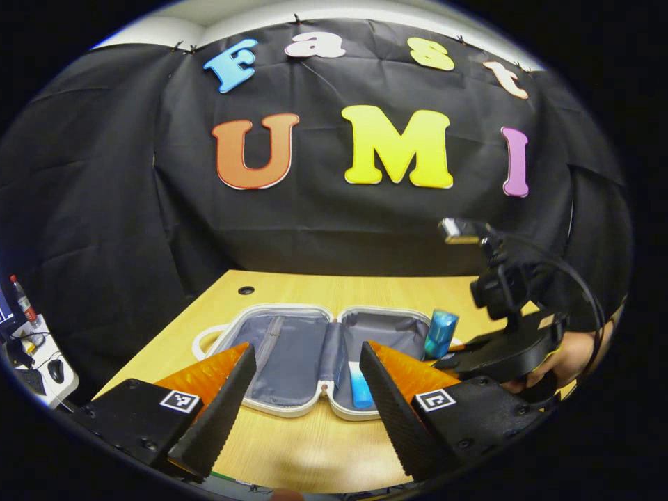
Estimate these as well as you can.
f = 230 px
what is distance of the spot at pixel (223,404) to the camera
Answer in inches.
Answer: Approx. 2.6 in
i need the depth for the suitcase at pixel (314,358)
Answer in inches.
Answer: Approx. 12.9 in
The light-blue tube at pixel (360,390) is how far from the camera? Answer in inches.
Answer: Approx. 10.8 in
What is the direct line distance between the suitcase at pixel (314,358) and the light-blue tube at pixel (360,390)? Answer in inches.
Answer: Approx. 3.9 in
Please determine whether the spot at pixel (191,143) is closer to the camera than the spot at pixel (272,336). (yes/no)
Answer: No
